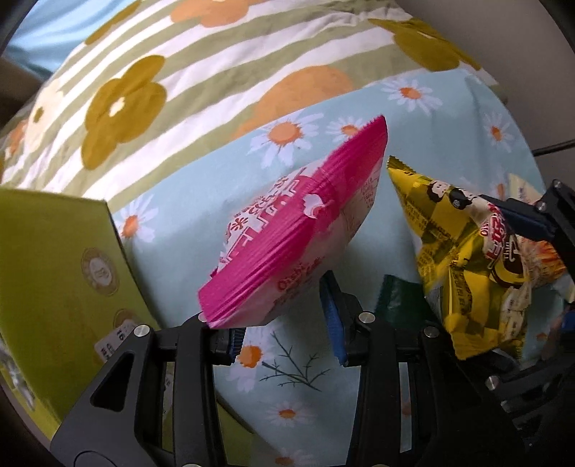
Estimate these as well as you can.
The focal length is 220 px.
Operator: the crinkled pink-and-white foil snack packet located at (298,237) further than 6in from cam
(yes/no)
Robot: No.
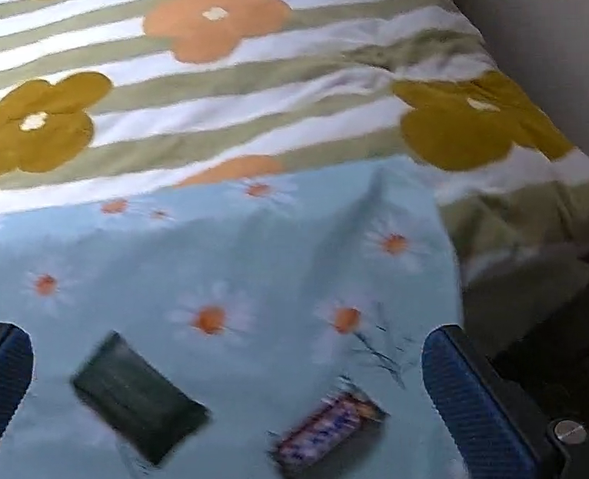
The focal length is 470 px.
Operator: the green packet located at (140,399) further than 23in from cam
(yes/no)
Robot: No.
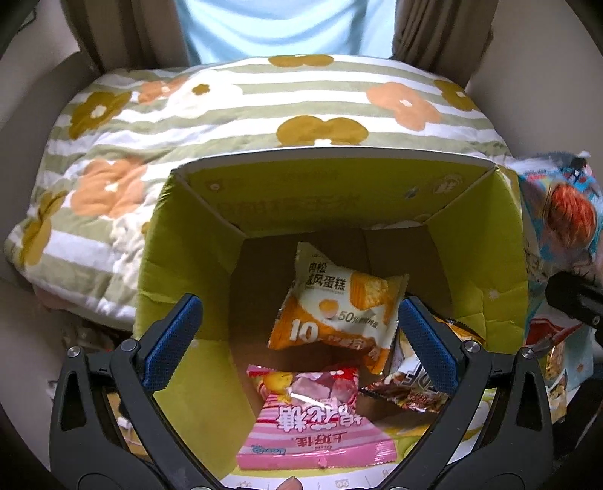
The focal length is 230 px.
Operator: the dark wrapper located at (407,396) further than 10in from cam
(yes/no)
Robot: No.
